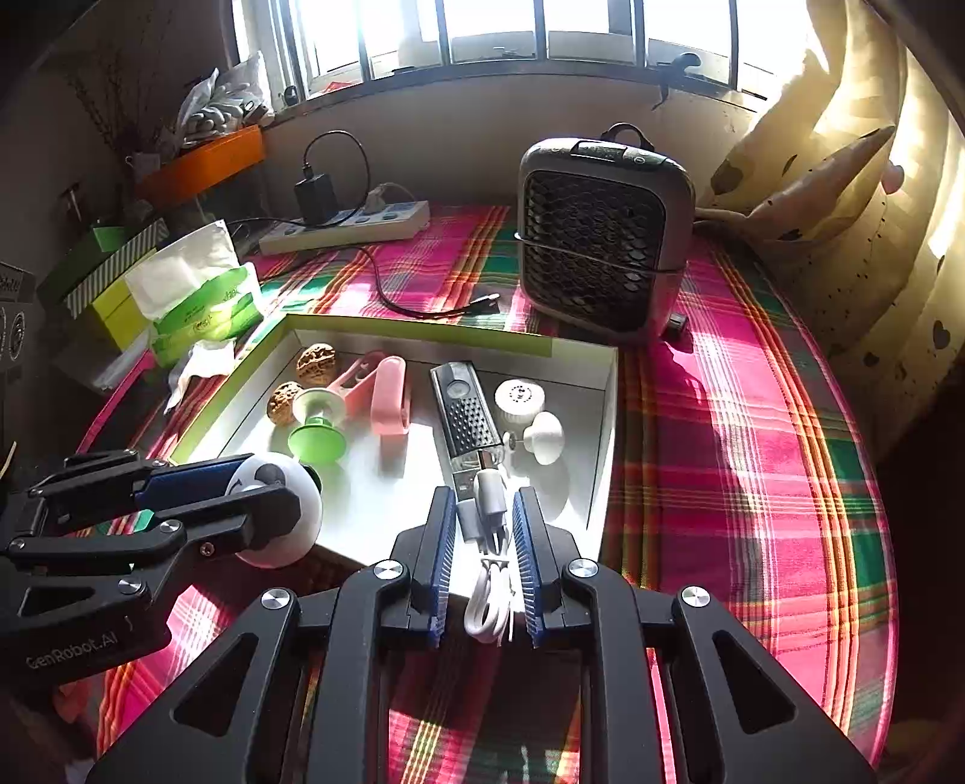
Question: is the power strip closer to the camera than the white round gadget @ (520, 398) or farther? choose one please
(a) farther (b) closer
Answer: (a)

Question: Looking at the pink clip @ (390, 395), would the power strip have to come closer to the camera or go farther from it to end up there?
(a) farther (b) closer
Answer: (b)

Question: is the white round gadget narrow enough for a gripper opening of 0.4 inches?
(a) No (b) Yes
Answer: (a)

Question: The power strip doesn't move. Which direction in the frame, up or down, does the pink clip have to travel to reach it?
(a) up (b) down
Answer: (a)

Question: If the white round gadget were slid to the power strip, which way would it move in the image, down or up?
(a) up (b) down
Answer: (a)

